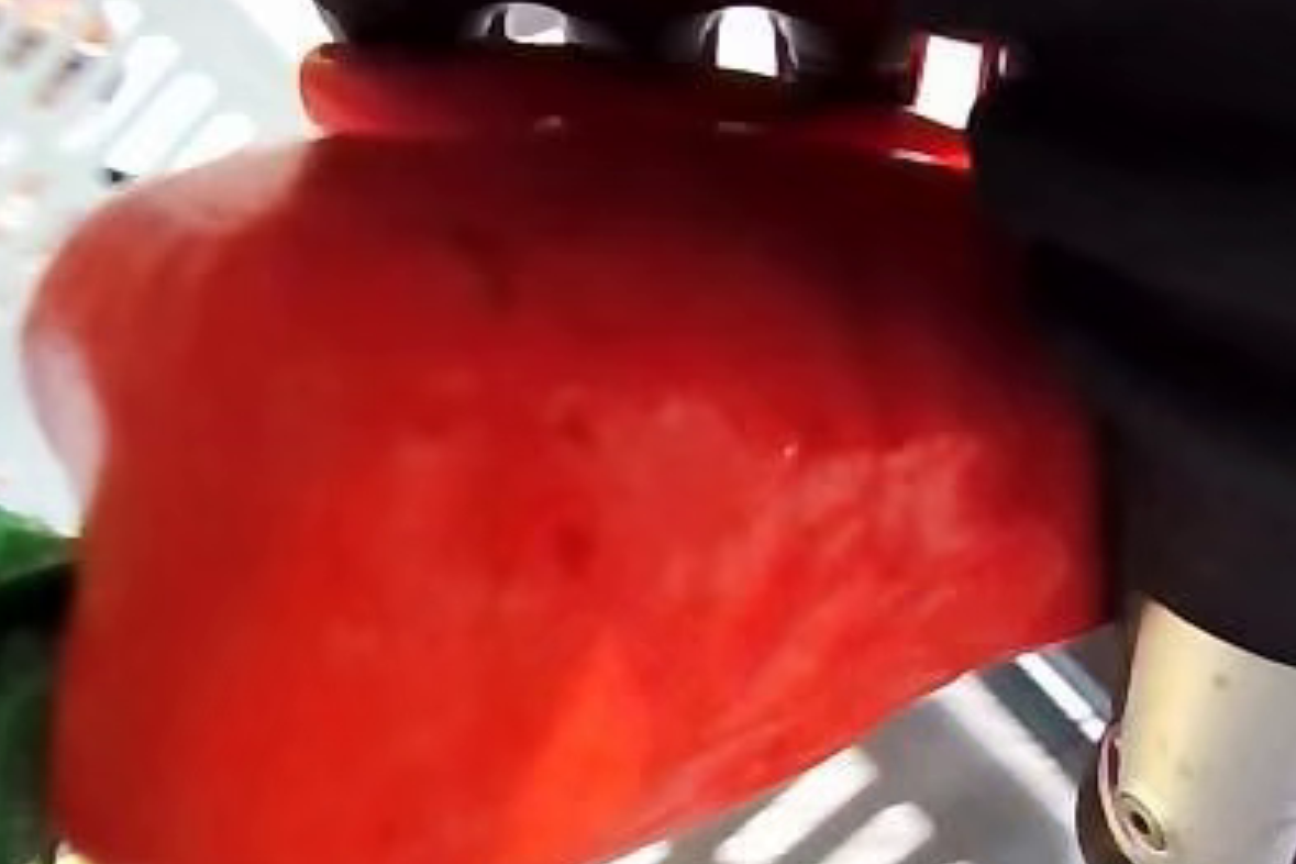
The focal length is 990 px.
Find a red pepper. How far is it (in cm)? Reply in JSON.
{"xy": [558, 473], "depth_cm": 5.8}
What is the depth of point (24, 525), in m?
0.065
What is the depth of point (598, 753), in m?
0.064
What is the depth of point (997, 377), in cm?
7.2
